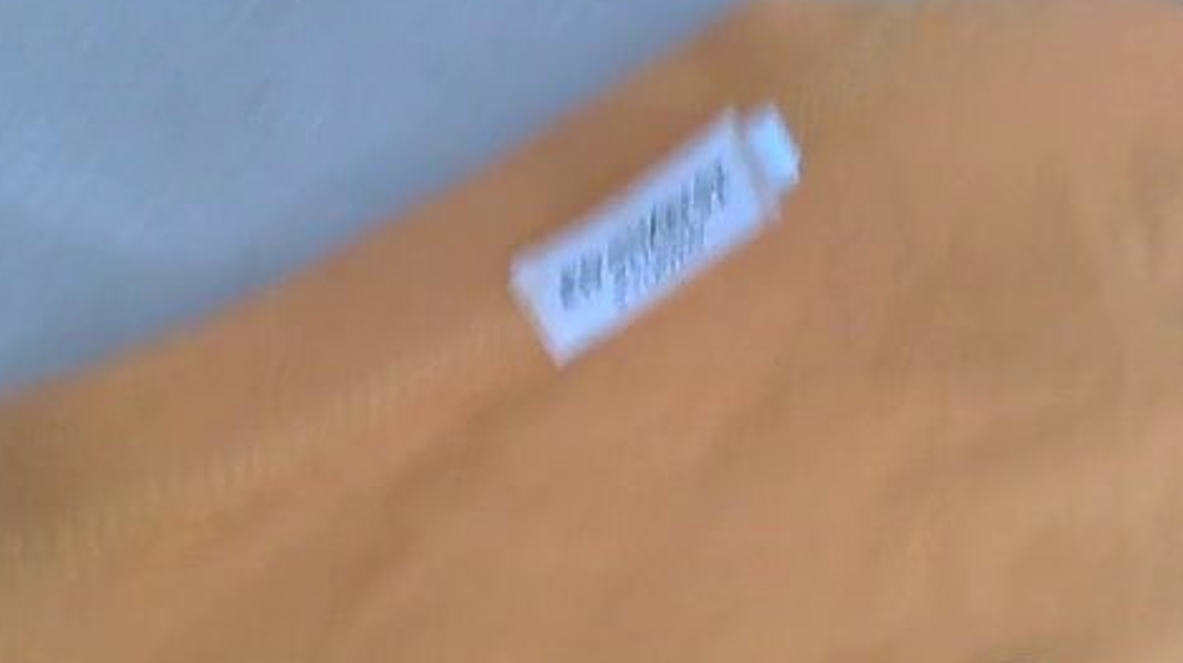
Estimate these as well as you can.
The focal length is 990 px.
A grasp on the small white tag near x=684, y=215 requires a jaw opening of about 1.7 cm.
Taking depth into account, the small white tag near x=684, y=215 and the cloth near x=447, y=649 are 7.5 cm apart.
